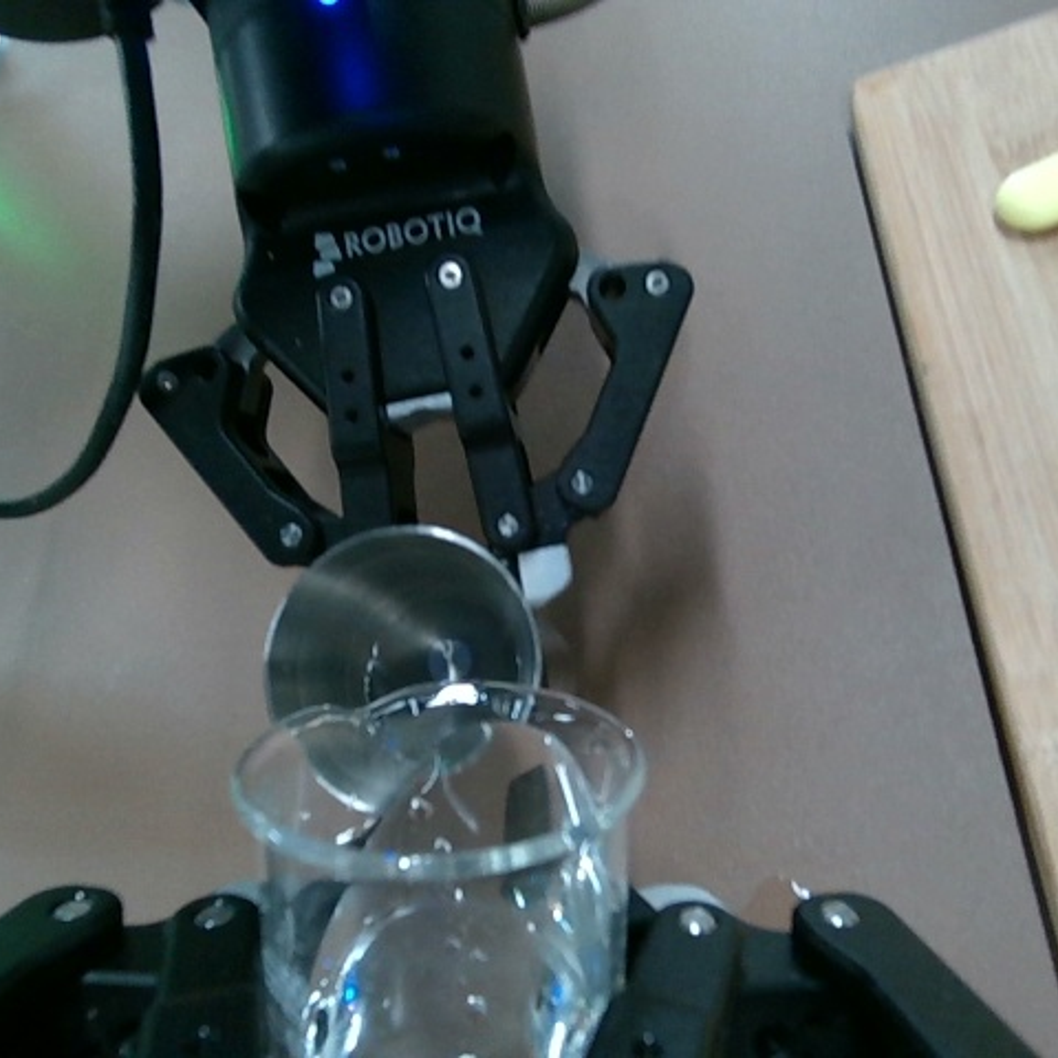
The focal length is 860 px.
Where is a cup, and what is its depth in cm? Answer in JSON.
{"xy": [437, 825], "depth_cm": 13.9}
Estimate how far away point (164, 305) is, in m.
0.46
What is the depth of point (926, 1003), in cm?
9.1
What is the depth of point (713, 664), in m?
0.26
